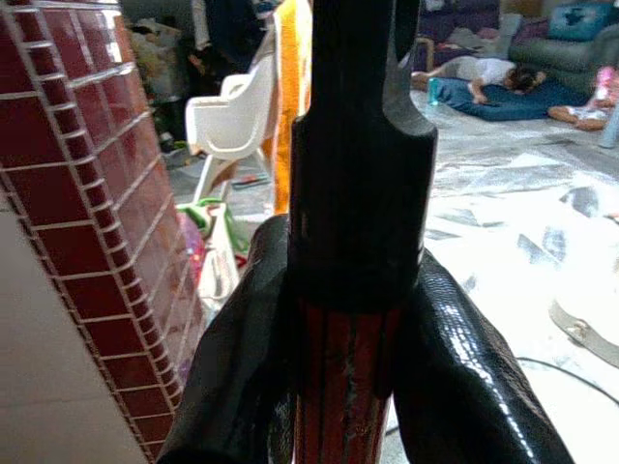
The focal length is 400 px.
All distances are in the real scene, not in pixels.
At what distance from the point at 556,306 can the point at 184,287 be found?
1055 millimetres

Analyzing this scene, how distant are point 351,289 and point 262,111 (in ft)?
3.256

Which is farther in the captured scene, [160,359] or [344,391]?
[160,359]

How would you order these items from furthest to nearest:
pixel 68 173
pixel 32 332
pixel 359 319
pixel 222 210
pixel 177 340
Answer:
1. pixel 222 210
2. pixel 177 340
3. pixel 32 332
4. pixel 68 173
5. pixel 359 319

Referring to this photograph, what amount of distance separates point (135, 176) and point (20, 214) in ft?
0.343

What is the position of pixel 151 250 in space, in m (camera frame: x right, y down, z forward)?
(-0.164, 0.020, 0.398)

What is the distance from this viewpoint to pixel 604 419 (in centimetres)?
87.6

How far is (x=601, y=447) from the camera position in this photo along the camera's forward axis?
0.832m

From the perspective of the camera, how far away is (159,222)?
0.432 metres

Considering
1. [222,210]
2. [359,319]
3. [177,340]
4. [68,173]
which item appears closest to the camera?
[359,319]

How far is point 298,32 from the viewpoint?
37.73 inches

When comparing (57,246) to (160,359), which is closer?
(57,246)

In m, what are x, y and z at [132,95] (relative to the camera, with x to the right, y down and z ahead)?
(-0.183, -0.137, 0.395)

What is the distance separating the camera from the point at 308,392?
7.5 centimetres

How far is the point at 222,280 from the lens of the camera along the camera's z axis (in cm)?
87.9

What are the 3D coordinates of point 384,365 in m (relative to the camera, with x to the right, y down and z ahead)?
(0.013, 0.024, 0.069)

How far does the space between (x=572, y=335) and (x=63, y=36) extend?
1.247 m

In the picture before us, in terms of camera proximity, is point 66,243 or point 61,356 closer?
point 66,243

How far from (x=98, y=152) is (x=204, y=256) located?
525mm

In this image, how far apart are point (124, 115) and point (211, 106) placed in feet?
2.215

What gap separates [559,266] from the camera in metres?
1.311

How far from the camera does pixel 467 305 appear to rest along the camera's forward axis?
6.3cm

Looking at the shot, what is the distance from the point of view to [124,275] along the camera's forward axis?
34.3cm
